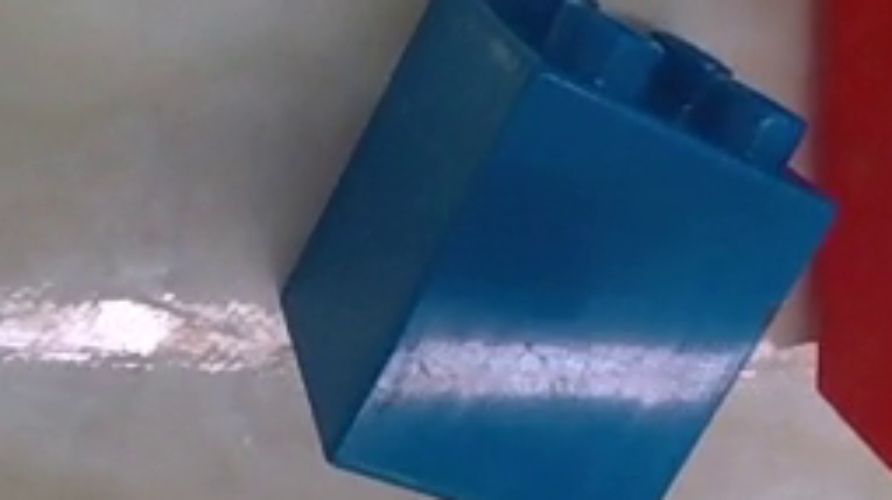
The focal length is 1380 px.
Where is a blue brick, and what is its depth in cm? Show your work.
Location: (550, 263)
Edge pixels: (432, 496), (670, 36)
Apparent span = √((670 − 432)² + (496 − 36)²) = 518 px
Real span ≈ 4.5 cm
Distance = focal length × real span / apparent span = 1380 × 4.5 / 518 = 12.0 cm
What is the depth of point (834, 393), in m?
0.159
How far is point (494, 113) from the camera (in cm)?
11.1
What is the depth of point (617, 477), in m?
0.125
